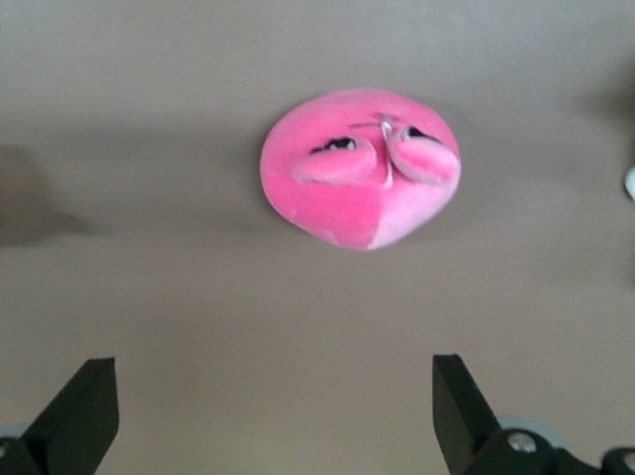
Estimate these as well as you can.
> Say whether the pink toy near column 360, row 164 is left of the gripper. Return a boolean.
false
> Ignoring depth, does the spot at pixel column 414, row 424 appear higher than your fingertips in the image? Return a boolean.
false
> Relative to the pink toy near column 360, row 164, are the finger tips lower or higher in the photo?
lower
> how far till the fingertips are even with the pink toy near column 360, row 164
24 cm
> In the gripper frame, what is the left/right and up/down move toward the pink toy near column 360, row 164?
right 5 cm, up 4 cm
